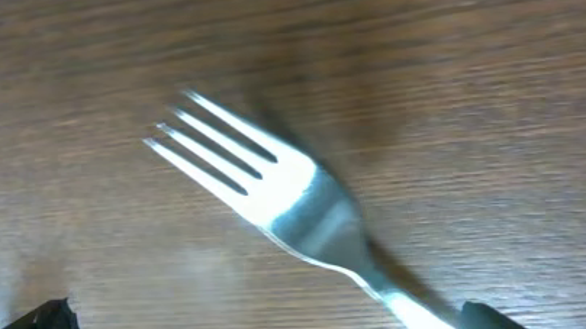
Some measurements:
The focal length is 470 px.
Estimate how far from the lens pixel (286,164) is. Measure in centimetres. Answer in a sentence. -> It's roughly 13.9 cm from the lens.
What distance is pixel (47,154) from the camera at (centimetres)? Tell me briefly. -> Looks like 14.9 cm.
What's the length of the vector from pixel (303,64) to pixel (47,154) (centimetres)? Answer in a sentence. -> That's roughly 8.9 cm.
